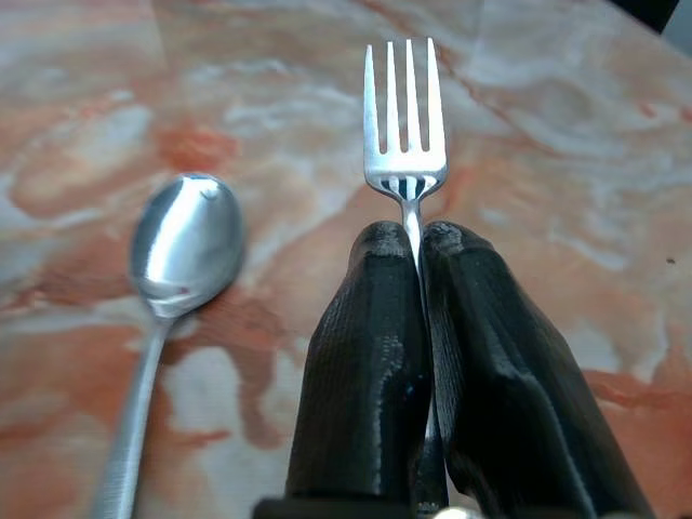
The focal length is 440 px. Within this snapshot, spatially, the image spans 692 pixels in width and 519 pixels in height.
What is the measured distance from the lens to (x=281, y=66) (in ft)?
0.985

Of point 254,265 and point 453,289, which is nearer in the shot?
point 453,289

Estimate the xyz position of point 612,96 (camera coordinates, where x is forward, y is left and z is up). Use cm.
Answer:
(30.3, -18.9, 11.2)

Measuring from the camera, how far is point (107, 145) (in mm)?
228

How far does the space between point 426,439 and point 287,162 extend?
6.99 inches

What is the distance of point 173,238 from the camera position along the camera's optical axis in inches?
6.13

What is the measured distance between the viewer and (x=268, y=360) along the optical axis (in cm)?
14.1

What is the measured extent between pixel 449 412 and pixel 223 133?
0.702 feet

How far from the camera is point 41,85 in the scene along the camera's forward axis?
26.8 centimetres

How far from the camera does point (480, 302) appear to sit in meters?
0.062

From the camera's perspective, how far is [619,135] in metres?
0.269

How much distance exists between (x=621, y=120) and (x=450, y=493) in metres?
0.298

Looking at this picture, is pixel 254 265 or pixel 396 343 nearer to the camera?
pixel 396 343

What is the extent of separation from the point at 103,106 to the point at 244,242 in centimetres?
15.0

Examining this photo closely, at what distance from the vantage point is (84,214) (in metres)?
0.192

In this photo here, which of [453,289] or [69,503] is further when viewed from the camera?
[69,503]

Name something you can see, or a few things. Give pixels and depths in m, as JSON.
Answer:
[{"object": "fork", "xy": [406, 164], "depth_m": 0.114}]

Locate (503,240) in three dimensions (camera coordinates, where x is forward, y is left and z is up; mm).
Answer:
(193, -71, 6)
